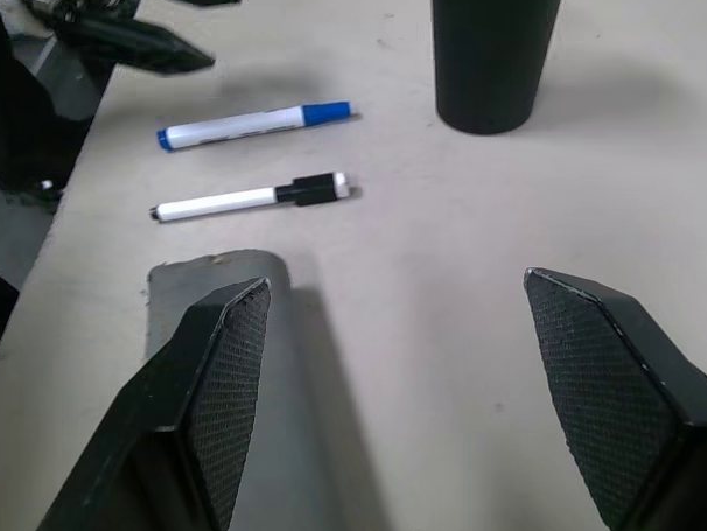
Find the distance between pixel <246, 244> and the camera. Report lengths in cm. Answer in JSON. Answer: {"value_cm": 22.7}
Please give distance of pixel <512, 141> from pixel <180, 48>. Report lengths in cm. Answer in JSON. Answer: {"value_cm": 18.1}
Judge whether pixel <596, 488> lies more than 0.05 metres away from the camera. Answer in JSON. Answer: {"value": true}
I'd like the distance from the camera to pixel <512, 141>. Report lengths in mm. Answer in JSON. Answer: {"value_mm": 248}
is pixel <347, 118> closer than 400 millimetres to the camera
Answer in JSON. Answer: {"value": true}
